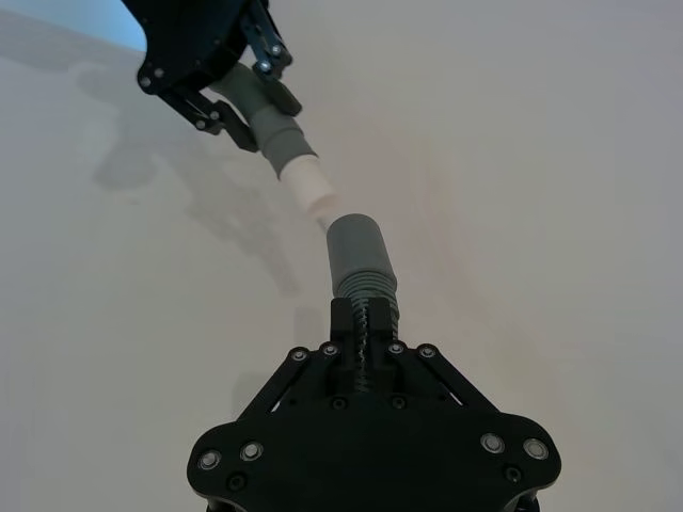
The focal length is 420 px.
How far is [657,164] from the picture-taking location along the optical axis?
37.0 centimetres

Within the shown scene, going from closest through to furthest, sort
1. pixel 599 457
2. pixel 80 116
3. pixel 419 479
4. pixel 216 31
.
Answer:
1. pixel 419 479
2. pixel 216 31
3. pixel 599 457
4. pixel 80 116

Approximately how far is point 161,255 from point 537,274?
350 millimetres

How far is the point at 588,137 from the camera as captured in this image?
0.41 metres

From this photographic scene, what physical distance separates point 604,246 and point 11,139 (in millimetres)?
576

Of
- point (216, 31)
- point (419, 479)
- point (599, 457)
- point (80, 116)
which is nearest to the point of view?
point (419, 479)

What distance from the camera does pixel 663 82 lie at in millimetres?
387

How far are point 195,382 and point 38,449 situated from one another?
101mm

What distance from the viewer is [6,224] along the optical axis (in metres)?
0.35

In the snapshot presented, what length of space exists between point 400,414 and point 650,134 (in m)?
0.41

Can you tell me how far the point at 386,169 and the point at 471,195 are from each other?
0.345 feet

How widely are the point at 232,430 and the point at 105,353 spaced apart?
24.8cm

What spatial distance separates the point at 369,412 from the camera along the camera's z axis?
0.11 metres

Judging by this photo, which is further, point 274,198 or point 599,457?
point 274,198

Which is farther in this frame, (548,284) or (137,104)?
(137,104)

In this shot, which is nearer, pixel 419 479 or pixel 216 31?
pixel 419 479

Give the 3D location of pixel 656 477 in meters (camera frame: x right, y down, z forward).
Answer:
(0.237, 0.168, 0.314)

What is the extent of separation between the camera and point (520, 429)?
0.11 m

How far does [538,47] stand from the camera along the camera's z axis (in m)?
0.46

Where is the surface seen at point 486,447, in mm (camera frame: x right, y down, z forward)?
(35, 48, 103)

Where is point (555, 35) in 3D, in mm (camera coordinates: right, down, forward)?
(232, -241, 454)

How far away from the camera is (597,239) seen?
14.82 inches

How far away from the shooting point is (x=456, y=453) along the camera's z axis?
10.2 cm
